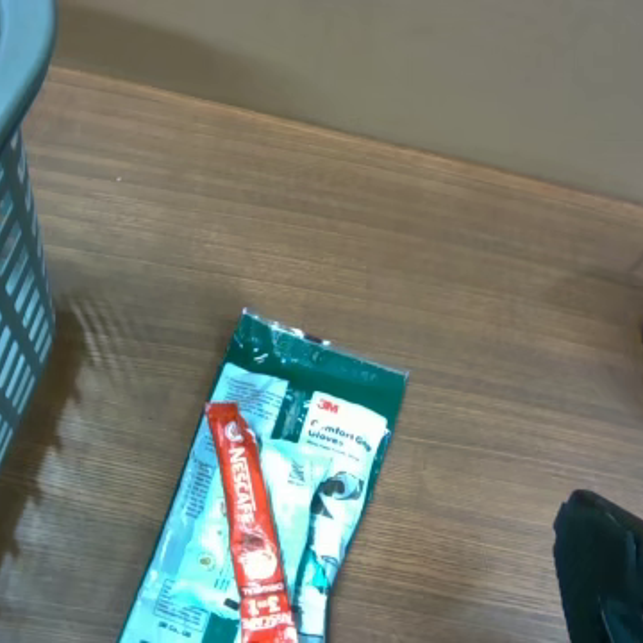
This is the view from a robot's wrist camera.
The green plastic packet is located thirty-four centimetres from the end effector's fingertips.
